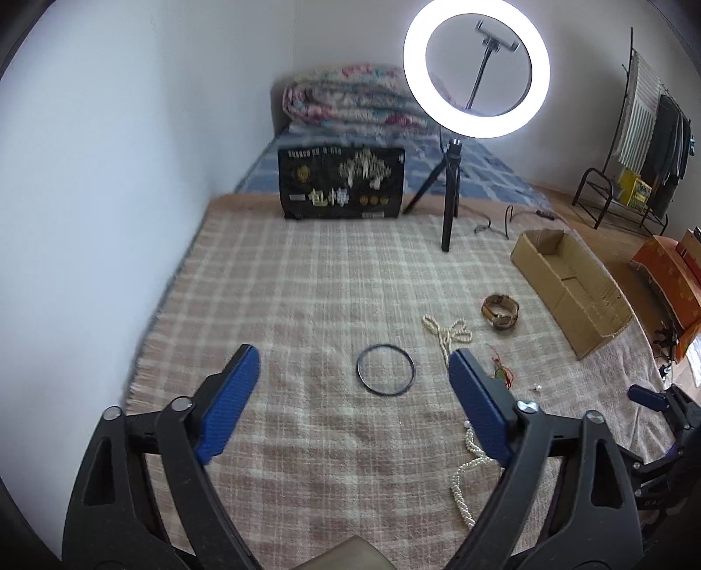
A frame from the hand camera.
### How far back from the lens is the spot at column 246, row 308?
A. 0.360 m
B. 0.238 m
A.

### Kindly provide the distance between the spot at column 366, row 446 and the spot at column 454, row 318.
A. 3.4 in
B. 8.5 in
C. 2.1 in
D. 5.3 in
B.

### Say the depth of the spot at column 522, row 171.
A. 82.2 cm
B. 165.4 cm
B.

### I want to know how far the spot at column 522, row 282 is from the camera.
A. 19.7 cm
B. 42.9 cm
B.

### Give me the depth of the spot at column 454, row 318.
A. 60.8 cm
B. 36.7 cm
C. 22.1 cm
B.

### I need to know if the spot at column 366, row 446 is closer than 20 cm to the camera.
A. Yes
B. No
B.

